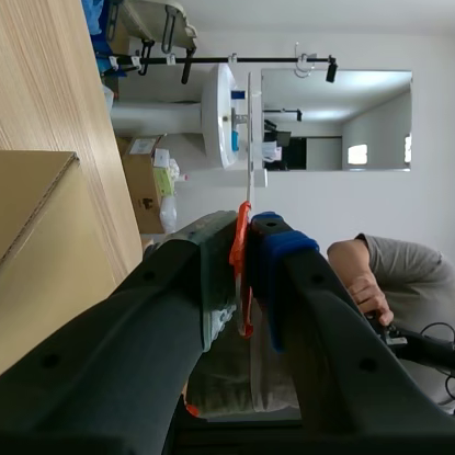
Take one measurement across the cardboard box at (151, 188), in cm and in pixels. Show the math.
Real size ≈ 49.8 cm
Opposite edges: (139, 138), (162, 233)
Size in pixels = sqrt((162 - 139)^2 + (233 - 138)^2) = 98 px
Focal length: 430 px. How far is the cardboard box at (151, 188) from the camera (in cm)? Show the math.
Distance from the camera = focal length * real size / size in pixels = 430 * 49.8 / 98 = 218.5 cm
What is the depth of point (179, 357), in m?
0.091
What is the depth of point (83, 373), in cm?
6.1
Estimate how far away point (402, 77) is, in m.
2.369
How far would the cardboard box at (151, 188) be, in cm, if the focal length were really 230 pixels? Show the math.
Distance from the camera = focal length * real size / size in pixels = 230 * 49.8 / 98 = 116.9 cm
